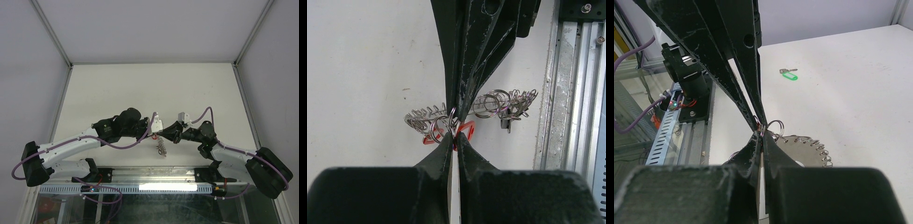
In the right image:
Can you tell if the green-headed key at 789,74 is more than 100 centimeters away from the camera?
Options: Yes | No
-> No
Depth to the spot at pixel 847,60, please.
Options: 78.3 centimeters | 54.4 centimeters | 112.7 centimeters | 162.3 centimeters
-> 54.4 centimeters
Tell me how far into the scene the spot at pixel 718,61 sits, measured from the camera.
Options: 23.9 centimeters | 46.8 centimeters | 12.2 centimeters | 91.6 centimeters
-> 12.2 centimeters
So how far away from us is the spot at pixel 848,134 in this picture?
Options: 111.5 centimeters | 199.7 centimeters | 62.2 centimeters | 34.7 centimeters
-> 34.7 centimeters
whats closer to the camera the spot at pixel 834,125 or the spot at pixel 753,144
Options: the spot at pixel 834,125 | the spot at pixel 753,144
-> the spot at pixel 753,144
